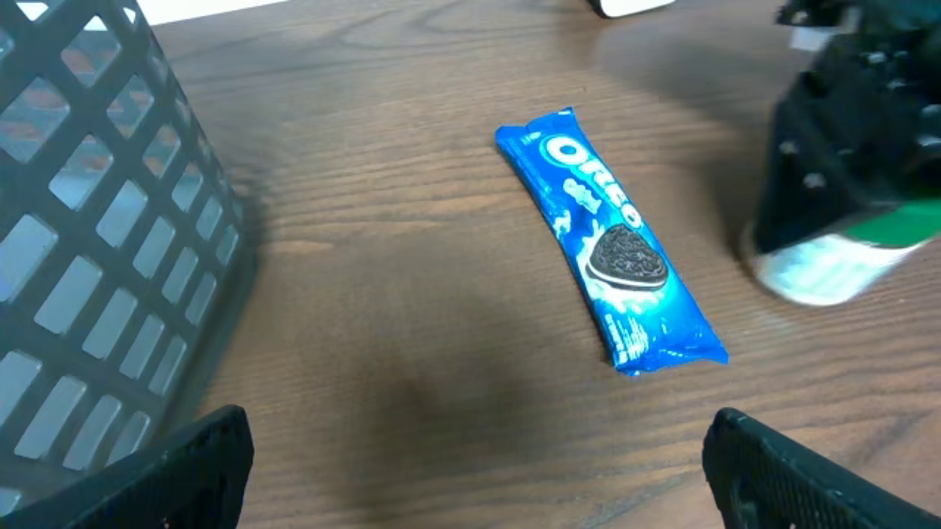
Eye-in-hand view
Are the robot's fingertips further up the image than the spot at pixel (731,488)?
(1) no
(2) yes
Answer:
2
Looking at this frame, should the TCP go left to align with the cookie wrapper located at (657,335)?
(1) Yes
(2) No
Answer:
2
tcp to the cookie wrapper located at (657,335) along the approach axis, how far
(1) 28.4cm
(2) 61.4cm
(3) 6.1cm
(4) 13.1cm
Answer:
4
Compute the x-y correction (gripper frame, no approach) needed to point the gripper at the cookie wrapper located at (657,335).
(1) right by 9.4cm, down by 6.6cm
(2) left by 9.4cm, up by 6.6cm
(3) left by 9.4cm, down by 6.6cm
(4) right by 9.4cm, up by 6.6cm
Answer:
1
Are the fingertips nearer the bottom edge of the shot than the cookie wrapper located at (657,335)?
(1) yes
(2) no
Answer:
1
